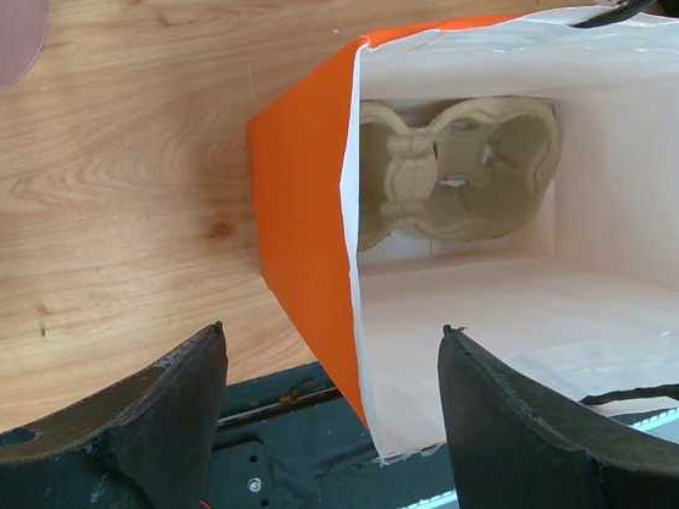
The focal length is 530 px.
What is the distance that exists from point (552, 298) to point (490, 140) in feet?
0.49

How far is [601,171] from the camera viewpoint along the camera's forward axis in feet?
1.11

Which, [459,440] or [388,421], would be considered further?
[388,421]

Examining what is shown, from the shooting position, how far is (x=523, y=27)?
139 mm

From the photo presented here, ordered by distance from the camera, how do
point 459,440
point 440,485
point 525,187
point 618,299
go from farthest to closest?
point 440,485 > point 525,187 > point 618,299 > point 459,440

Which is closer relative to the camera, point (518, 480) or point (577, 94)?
point (518, 480)

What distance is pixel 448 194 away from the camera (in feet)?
1.31

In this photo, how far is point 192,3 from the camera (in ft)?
1.15

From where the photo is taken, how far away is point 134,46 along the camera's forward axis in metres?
0.34

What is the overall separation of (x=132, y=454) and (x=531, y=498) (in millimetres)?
60

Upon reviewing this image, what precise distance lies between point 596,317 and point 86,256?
0.31 m

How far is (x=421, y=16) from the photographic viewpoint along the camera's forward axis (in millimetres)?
394

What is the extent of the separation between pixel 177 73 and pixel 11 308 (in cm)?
19.1

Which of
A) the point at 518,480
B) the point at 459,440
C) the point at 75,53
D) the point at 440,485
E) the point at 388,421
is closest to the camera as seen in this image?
the point at 518,480

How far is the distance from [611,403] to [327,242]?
0.11 meters

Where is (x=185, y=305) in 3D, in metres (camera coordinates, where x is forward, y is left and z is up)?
(0.377, 0.111, -0.037)

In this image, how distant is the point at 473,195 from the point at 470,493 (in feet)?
1.04

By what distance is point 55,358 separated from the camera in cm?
35.8

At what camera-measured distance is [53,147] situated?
34.0 cm

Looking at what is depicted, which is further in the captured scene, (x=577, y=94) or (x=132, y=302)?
(x=132, y=302)

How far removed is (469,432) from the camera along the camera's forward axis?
11.3 centimetres

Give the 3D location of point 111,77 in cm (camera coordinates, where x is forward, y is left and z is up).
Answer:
(34.4, 14.8, 11.5)

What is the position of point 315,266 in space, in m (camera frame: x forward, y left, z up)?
(0.187, 0.008, -0.004)
